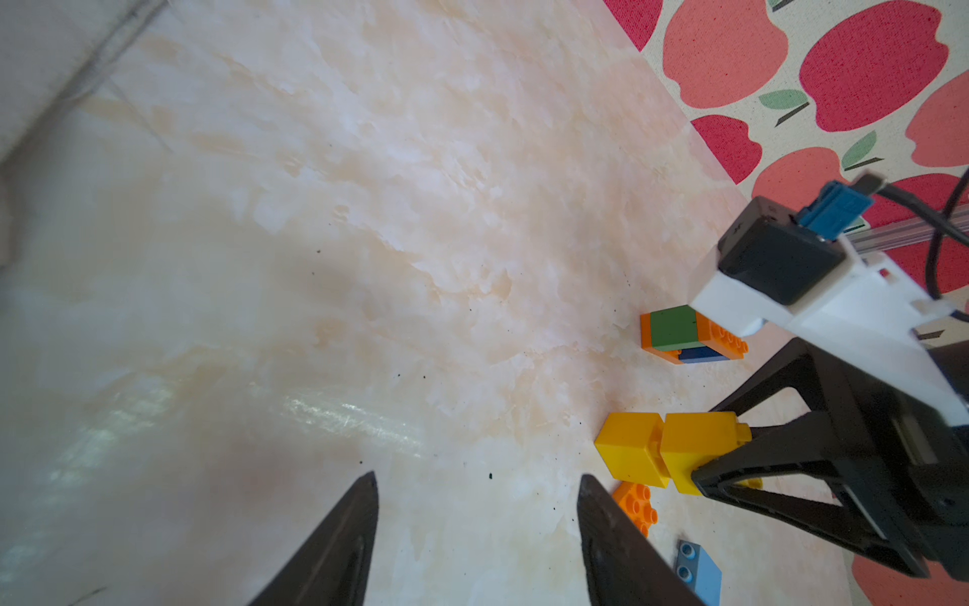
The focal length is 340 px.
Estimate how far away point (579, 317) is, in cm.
26.7
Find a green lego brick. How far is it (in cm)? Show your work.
Location: (671, 322)
Endpoints: (670, 308), (678, 349)
Span in the image = √((678 - 670)² + (349 - 308)²) = 42 px
Actual span ≈ 3.4 cm
Depth = focal length · actual span / span in the image = 340 · 3.4 / 42 = 27.5 cm
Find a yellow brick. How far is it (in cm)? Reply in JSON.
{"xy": [627, 443], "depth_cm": 22.5}
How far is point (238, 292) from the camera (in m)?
0.138
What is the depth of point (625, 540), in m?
0.069
